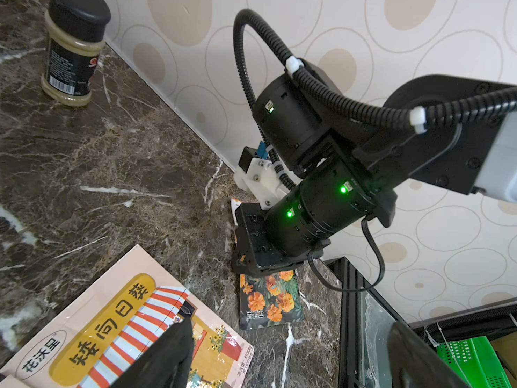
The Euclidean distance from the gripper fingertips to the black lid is 27.7 cm.
